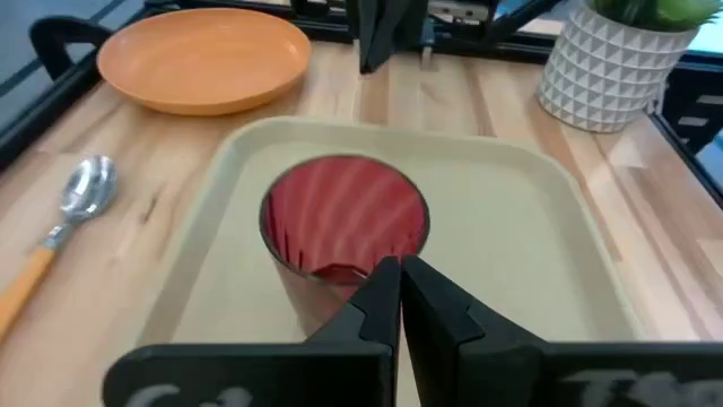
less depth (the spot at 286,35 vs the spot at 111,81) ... spot at 111,81
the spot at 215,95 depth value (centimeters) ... 44.7
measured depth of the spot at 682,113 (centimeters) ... 62.8
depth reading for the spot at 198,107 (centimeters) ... 39.8
